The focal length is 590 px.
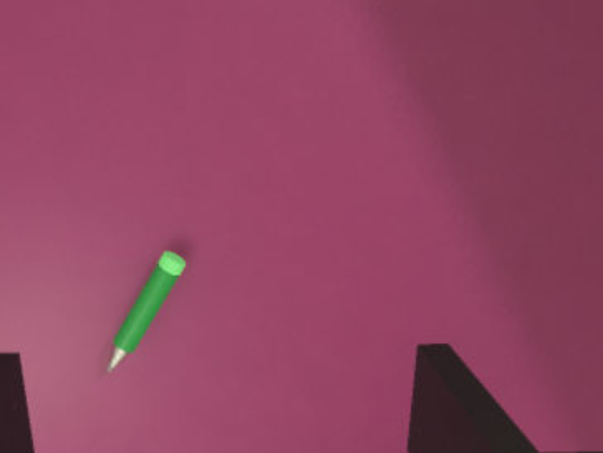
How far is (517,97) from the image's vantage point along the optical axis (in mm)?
411

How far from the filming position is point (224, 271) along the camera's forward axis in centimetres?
41.0

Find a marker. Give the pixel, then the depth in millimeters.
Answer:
[146,307], 391 millimeters

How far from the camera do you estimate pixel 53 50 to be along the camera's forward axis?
0.362 m

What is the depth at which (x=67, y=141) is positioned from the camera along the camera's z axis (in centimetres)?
37.5

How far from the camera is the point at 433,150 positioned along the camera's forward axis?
1.349 feet

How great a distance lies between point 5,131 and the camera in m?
0.368

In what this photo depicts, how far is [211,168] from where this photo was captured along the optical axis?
0.392 meters

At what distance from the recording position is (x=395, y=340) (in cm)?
44.1
